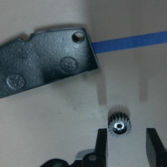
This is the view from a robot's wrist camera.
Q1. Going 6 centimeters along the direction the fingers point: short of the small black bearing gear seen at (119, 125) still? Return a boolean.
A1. false

